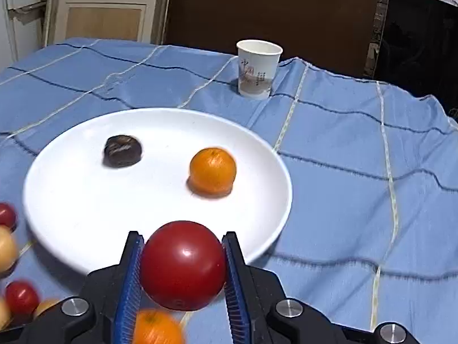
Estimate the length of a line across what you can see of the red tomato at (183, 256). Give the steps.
Physical size ≈ 2.9 cm
Edge pixels: (183, 220), (183, 312)
Size in pixels = 312 - 220 = 92 px
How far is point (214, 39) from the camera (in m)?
1.366
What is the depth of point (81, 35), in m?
1.494
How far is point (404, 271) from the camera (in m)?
0.270
